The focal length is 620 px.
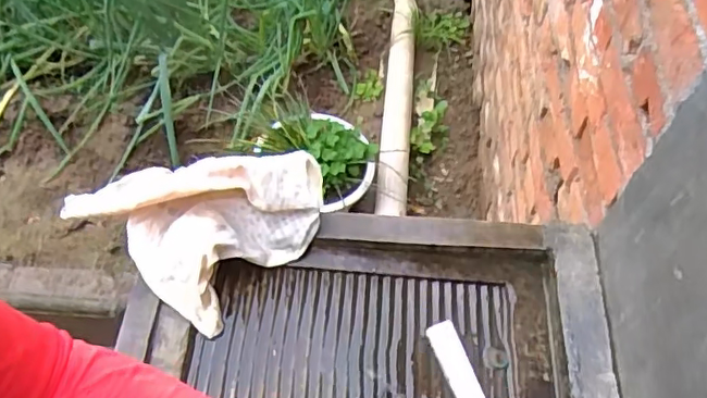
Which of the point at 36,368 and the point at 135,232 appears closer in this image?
the point at 36,368

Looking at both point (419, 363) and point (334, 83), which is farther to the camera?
point (334, 83)

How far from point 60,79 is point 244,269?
4.226ft

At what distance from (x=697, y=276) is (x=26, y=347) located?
19.37 inches

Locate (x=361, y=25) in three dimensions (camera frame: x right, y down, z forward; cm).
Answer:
(2.6, -55.1, 196.6)

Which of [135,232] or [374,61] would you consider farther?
[374,61]

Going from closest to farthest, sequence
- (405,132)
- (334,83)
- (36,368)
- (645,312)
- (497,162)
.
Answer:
(36,368)
(645,312)
(497,162)
(405,132)
(334,83)

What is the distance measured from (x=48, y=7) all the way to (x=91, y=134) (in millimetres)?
361

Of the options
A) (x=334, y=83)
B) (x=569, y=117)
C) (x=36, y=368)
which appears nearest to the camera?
(x=36, y=368)

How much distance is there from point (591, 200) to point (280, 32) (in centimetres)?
126.6

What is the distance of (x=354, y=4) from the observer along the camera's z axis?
2047mm

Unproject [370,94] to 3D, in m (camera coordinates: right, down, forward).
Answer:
(0.049, -0.308, 1.814)

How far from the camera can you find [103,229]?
156.5 centimetres

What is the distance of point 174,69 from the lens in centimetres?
178.6

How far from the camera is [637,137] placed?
0.69 m

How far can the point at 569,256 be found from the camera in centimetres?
72.2

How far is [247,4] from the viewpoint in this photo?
195.2cm

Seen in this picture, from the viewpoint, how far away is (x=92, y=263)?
1.47 m

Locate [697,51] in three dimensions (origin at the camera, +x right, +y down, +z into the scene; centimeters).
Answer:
(32.1, -13.7, 57.7)

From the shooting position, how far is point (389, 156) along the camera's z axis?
1.45 meters

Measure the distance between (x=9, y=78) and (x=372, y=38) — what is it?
1042mm

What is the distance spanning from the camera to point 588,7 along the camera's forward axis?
890mm

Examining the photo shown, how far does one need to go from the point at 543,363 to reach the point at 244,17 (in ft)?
5.10
